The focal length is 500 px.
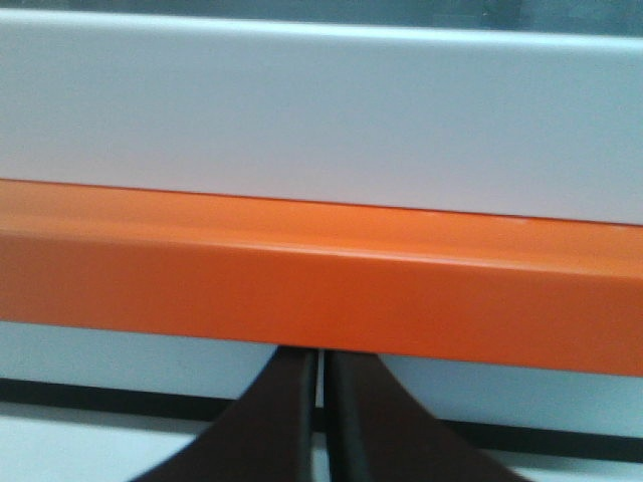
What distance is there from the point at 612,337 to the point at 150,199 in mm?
95

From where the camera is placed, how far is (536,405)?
0.503ft

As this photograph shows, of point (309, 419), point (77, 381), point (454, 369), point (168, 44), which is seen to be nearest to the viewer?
point (309, 419)

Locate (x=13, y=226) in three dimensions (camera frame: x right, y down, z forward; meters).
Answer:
(-0.059, 0.000, 0.097)

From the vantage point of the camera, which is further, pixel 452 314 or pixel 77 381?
pixel 77 381

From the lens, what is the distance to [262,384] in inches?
3.20

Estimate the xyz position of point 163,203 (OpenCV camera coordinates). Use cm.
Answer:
(-3.4, -0.4, 10.7)

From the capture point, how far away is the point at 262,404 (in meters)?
0.074

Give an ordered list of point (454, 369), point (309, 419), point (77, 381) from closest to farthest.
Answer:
1. point (309, 419)
2. point (454, 369)
3. point (77, 381)

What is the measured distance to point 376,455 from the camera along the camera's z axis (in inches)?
2.45

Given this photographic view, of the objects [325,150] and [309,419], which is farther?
[325,150]

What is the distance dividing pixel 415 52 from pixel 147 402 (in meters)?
0.143

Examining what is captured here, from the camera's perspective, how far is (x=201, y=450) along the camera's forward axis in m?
0.062

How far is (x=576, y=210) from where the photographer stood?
102 millimetres

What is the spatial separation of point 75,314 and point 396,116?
75 mm

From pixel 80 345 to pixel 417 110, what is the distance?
0.128 m

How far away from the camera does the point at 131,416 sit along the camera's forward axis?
166mm

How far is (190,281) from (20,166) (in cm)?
5.3

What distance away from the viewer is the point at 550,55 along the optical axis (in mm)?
87

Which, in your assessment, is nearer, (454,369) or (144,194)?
(144,194)

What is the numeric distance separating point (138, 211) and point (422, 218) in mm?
59

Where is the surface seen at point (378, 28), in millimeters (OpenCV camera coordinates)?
(10, -35, 90)

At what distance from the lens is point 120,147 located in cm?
10.7
